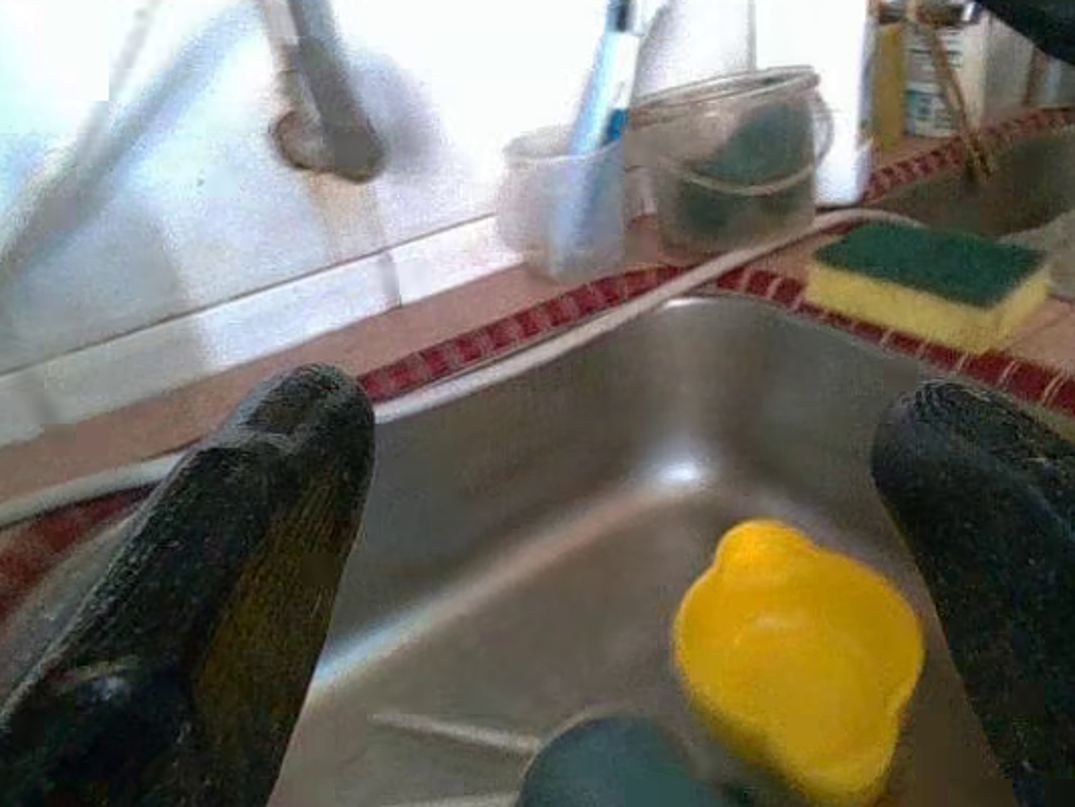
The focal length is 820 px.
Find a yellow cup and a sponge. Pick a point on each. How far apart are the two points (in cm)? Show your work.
Yellow cup: pixel (797, 658), depth ≈ 36.2 cm
Sponge: pixel (924, 279), depth ≈ 38.5 cm
Gap in the image plane ≈ 18.4 cm
Depth gap = 38.5 - 36.2 = 2.3 cm
Distance = sqrt(gap in the image plane^2 + depth gap^2) = sqrt(18.4^2 + 2.3^2) = 18.5 cm
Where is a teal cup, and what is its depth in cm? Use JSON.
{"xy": [612, 793], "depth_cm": 30.0}
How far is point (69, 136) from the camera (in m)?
0.36
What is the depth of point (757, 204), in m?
0.46
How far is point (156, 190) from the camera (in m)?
0.39
